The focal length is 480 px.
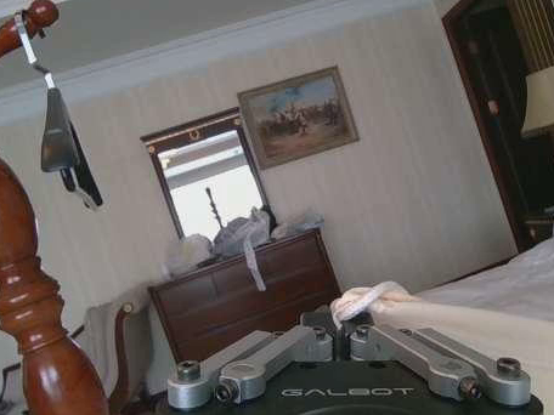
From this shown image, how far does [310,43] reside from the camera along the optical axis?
147.72 inches

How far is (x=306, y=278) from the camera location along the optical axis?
3.190 meters

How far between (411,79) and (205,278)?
2.252 metres

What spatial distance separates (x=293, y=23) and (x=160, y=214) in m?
1.794

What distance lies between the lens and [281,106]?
12.142ft

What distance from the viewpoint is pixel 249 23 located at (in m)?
3.697

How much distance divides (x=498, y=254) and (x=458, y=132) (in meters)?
1.051

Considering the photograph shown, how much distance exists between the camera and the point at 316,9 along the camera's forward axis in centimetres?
376.2

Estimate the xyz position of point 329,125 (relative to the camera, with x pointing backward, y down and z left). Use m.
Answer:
(-3.729, -0.640, -0.417)

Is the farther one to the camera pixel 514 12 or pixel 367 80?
pixel 367 80

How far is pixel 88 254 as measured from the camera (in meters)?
3.572

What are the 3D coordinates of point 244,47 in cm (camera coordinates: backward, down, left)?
(-371.2, -123.0, 24.3)

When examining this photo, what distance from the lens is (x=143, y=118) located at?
3635mm

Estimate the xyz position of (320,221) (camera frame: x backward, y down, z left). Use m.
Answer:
(-3.218, 0.095, -0.295)

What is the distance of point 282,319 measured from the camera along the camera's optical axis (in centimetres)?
315.9

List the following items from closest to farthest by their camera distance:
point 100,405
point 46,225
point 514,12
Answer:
point 100,405 → point 514,12 → point 46,225

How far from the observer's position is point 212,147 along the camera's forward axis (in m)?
3.617

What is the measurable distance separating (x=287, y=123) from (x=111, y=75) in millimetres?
1351

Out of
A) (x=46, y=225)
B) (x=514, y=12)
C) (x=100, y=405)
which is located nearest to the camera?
(x=100, y=405)

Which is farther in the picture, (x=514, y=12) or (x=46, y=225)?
(x=46, y=225)

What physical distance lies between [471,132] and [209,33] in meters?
2.229

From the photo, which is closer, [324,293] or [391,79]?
[324,293]

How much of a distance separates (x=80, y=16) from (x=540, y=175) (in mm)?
3362
